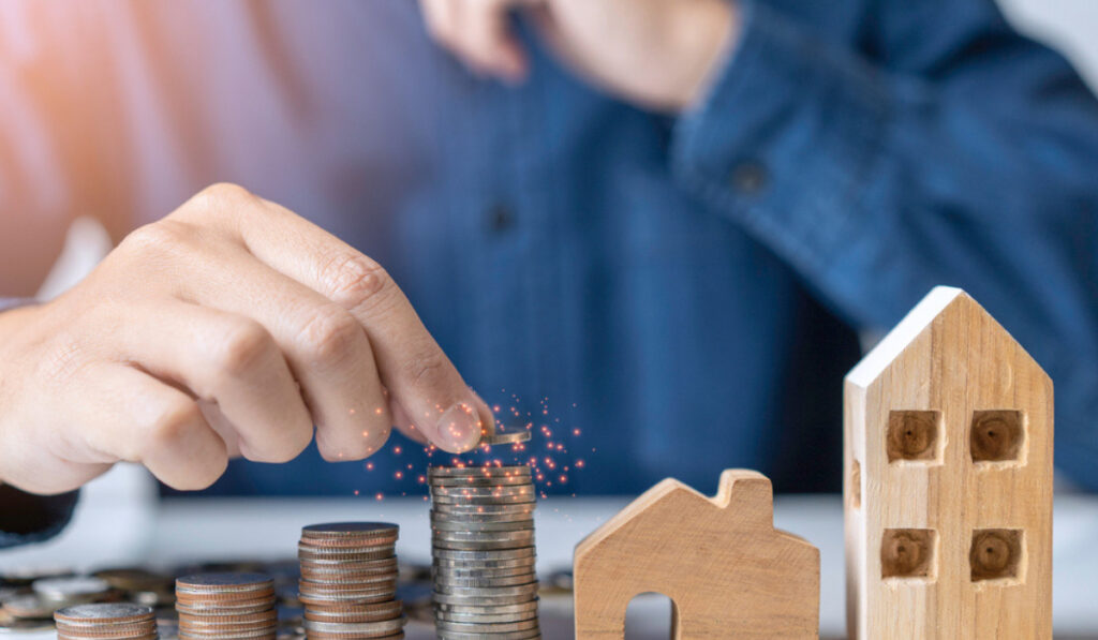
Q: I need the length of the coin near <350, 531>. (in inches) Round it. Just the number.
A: 1
